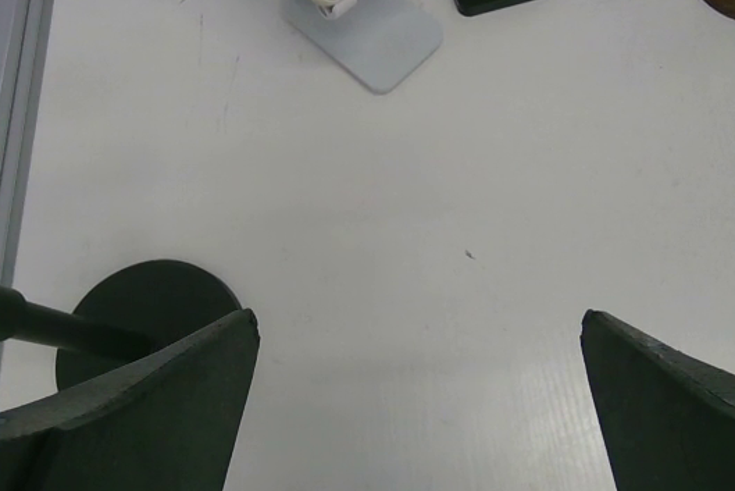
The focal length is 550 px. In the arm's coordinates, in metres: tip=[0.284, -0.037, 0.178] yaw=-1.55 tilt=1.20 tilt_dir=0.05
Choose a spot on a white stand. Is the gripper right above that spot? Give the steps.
White stand: at (373, 46)
Going straight down, the gripper lands at: (442, 381)
Error right in the image ≈ -0.046 m
Error up in the image ≈ 0.223 m
Image right, in the arm's axes = (cos(yaw), sin(yaw)) = (cos(-1.55), sin(-1.55)) = (0.021, -1.000)
Image up, in the arm's axes = (-sin(yaw), cos(yaw)) = (1.000, 0.021)
Move = error right × image right + error up × image up = -0.046 × (0.021, -1.000) + 0.223 × (1.000, 0.021) = (0.222, 0.051) m
Goal = tip + move = (0.284, -0.037) + (0.222, 0.051) = (0.506, 0.014) m
Length of the move = √(0.222² + 0.051²) = 0.228 m
Lined up (within 0.02 m)? 0.228 ≥ 0.02, so no
